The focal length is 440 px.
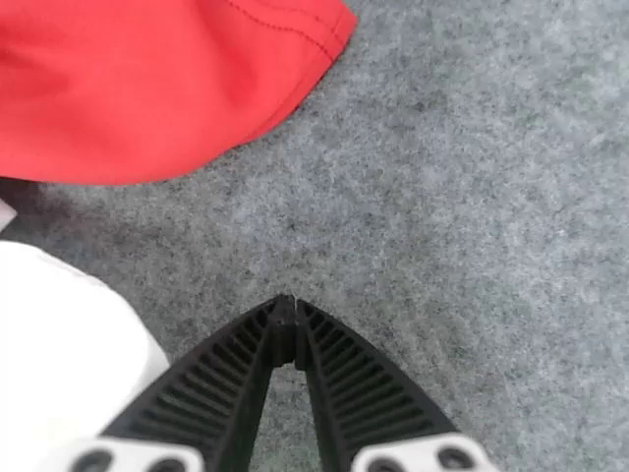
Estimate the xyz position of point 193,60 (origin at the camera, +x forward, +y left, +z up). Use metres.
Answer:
(0.143, 0.042, 0.056)

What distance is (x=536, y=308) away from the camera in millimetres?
138

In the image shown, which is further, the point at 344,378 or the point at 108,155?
the point at 108,155

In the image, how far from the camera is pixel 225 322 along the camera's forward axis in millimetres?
139

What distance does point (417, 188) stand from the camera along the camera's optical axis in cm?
14.3

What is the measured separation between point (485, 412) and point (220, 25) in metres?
0.149

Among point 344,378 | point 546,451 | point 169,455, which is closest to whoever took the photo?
point 169,455

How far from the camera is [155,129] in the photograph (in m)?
0.140

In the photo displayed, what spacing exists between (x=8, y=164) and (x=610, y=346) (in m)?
0.194

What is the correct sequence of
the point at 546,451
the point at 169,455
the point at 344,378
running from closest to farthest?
the point at 169,455
the point at 344,378
the point at 546,451

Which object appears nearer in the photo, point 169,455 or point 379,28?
point 169,455

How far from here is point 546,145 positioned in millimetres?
144

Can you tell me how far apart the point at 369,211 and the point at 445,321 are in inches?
1.64

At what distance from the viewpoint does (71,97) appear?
13.4 centimetres

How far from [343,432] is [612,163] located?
0.125 metres

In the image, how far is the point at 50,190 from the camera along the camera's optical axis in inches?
5.69

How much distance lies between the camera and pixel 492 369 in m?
0.136

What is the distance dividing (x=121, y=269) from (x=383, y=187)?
88 millimetres

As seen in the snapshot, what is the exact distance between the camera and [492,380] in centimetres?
13.6

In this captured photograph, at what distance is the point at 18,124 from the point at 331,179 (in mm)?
98

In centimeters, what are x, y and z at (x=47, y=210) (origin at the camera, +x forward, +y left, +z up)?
(14.3, 8.9, 0.8)

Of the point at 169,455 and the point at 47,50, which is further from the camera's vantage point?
the point at 47,50

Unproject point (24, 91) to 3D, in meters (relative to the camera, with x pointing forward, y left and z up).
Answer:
(0.139, 0.094, 0.045)
